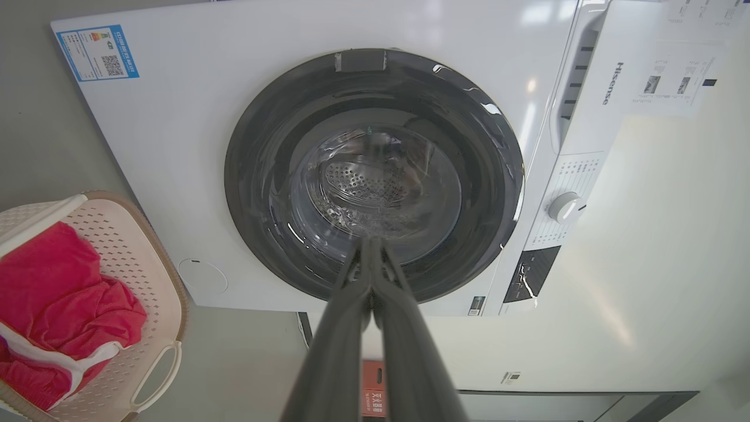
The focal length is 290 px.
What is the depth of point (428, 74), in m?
0.425
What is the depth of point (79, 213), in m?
0.425
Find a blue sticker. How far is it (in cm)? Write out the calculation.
Location: (98, 53)
Endpoints: (94, 28), (100, 80)
Apparent size = √((100 - 94)² + (80 - 28)²) = 52 px
Actual size ≈ 8.1 cm
Depth = focal length · actual size / apparent size = 290 · 8.1 / 52 = 45.2 cm
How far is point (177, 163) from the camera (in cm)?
54.9
